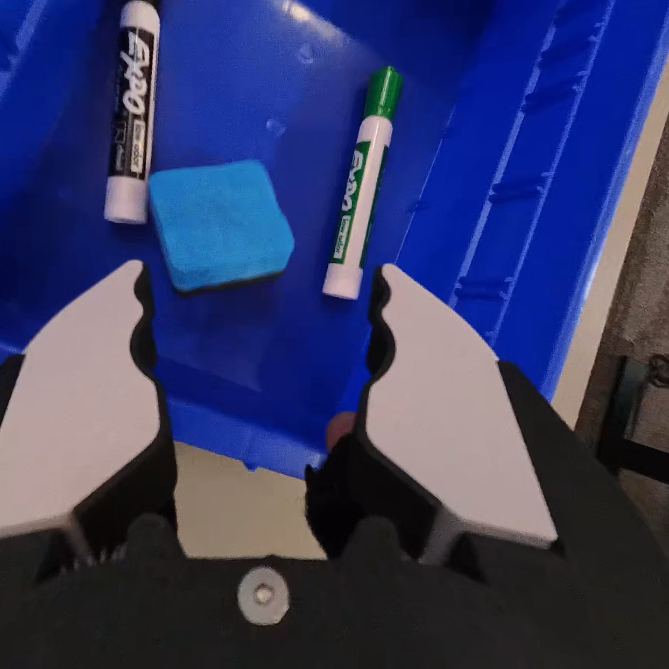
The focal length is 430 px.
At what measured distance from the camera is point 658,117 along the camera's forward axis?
33.1 cm

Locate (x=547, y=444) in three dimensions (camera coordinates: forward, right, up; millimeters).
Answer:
(82, 34, -18)

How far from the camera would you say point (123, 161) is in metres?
0.17

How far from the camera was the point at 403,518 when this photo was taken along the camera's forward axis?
0.243 feet

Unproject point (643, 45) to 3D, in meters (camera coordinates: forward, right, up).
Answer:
(0.174, 0.114, 0.110)

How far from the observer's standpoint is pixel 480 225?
8.26 inches

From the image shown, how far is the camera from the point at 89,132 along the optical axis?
17.3cm

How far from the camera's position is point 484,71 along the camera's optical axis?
243 millimetres

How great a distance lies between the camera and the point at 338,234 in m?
0.22

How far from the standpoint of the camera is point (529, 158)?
0.20 metres

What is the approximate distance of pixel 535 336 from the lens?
0.17m

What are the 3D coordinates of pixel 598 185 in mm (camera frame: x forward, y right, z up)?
(171, 94, 56)
